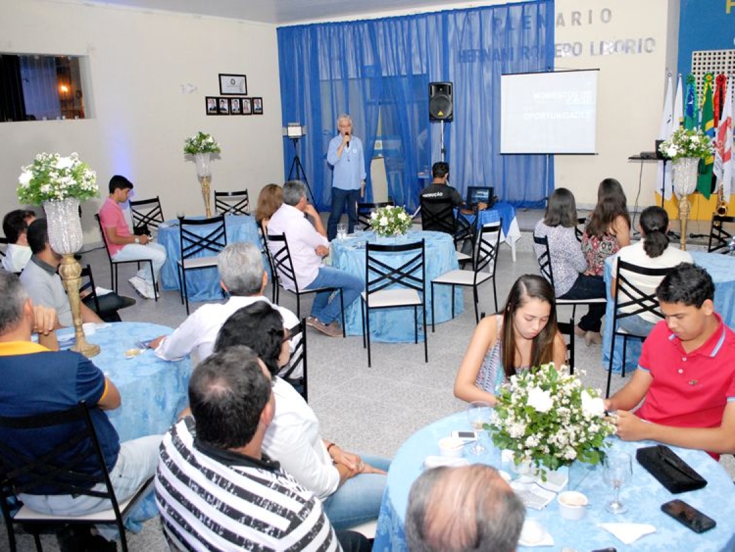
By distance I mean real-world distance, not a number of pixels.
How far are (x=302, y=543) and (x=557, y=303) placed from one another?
3.93 metres

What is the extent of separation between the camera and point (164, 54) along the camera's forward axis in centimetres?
1022

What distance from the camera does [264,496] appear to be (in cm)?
162

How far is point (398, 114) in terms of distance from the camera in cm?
1130

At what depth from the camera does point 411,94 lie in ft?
36.6

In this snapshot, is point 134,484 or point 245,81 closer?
point 134,484

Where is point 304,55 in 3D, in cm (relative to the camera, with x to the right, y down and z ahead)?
(-109, -385, 1197)

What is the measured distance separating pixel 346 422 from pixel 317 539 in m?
2.54

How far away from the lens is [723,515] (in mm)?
1855

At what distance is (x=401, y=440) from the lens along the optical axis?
3932 millimetres

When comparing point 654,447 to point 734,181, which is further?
point 734,181

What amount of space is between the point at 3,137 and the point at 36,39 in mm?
1338

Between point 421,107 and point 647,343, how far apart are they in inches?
352

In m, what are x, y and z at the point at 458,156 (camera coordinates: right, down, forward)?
(1.46, -1.91, 10.94)

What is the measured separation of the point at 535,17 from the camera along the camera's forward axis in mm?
9773

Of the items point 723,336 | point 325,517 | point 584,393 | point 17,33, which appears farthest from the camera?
point 17,33

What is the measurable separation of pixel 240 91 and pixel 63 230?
8.78 meters

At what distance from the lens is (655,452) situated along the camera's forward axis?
216 cm

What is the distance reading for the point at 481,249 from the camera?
571 centimetres

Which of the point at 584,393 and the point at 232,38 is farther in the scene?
the point at 232,38

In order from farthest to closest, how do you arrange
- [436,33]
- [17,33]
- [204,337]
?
[436,33], [17,33], [204,337]

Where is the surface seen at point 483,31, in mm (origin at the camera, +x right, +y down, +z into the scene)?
(1734, -3659, 10256)

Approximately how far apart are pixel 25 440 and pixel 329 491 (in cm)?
109
